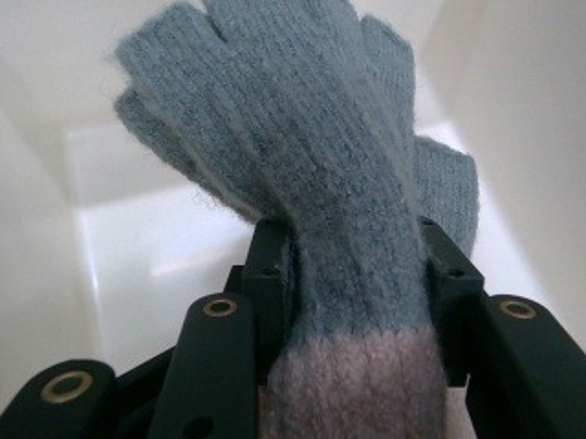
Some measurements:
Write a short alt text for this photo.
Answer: A black robot gripper holds grey and pink knitted gloves above a white bin.
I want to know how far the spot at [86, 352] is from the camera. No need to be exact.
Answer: about 174 mm
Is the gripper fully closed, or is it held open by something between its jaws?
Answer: Held partly open
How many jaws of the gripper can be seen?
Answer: Two jaws
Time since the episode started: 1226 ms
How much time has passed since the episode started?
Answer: 1226 ms have passed since the episode started.
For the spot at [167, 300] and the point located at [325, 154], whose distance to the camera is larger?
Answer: the spot at [167, 300]
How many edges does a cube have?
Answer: 12 edges
